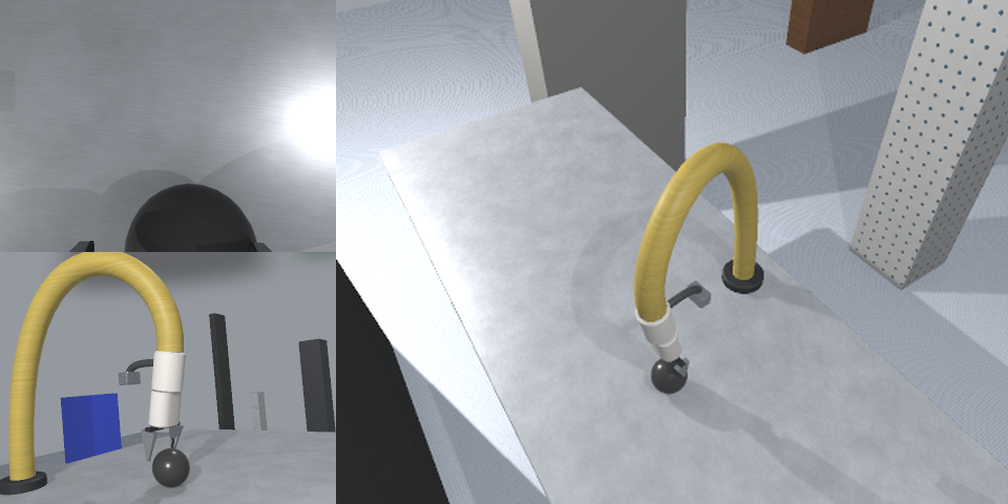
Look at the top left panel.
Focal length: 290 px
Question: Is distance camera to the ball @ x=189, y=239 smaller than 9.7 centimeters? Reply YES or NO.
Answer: NO

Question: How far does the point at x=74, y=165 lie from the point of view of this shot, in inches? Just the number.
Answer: 7.3

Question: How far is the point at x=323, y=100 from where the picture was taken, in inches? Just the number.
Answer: 7.1

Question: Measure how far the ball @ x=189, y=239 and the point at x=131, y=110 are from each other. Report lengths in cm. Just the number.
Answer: 8.8

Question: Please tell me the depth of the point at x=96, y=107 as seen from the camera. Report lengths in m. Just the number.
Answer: 0.184

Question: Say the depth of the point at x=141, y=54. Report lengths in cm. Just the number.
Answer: 18.1

